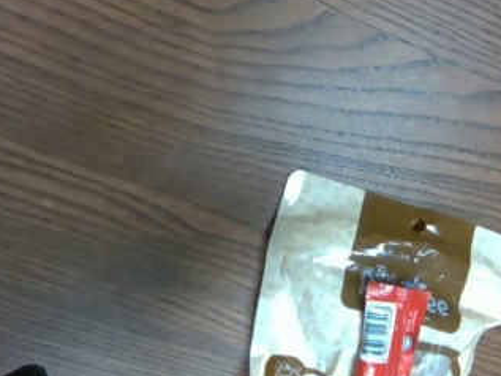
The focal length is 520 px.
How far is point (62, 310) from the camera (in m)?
0.274
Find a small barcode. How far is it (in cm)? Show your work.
Position in the image: (378, 327)
Edge pixels: (374, 363), (381, 302)
Size in the image = √((381 − 374)² + (363 − 302)²) = 61 px
Real size ≈ 3.3 cm
Depth = focal length × real size / size in the image = 520 × 3.3 / 61 = 28.1 cm
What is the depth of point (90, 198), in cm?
26.6
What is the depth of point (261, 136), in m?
0.275
